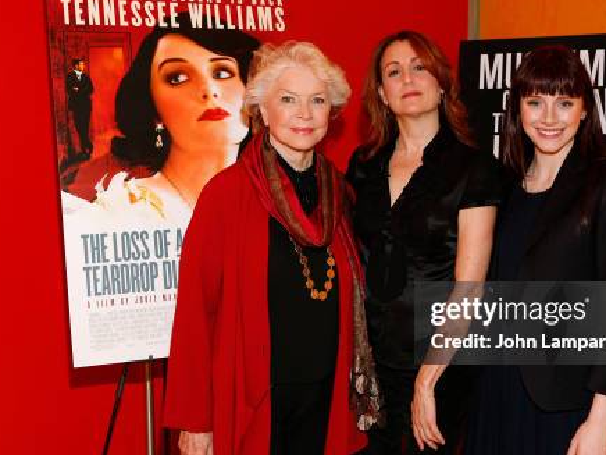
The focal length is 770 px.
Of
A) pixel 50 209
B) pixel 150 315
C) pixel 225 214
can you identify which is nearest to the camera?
pixel 225 214

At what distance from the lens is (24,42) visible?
9.42ft

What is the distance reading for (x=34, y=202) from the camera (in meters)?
2.94

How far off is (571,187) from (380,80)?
68cm

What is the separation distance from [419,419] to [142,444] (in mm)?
1432

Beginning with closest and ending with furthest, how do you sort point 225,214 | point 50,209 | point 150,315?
point 225,214
point 150,315
point 50,209

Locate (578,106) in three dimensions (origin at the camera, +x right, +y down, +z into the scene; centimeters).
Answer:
(74, -32, 203)

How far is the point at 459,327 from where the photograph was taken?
2.17 metres

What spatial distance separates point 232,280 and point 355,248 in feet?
1.27

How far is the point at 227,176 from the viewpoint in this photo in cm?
215

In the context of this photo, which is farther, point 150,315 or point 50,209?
point 50,209

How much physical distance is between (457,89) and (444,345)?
29.8 inches

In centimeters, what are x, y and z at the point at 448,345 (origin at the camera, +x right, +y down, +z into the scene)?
(41, 34, 218)

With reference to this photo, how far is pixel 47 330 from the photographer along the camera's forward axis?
3.00m

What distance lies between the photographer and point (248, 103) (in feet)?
7.32

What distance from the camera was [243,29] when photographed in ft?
8.23

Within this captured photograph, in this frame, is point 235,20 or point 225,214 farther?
point 235,20

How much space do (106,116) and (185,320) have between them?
702mm

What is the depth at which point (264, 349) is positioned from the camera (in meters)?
2.06

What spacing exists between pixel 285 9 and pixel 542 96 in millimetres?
961

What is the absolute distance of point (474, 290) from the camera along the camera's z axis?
2.13 metres

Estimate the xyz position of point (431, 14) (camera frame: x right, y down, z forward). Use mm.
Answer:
(578, -955, 3445)

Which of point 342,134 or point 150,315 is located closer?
point 150,315
